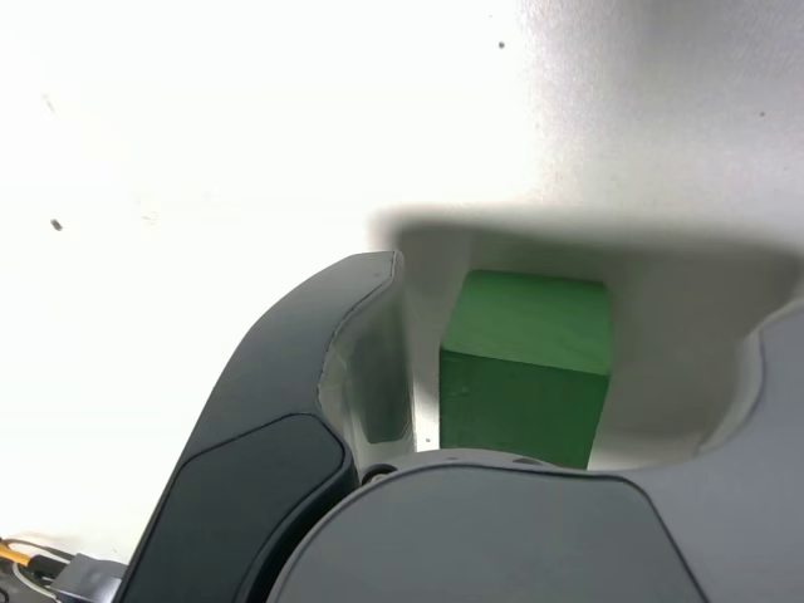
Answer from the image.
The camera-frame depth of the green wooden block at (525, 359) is 116 millimetres.
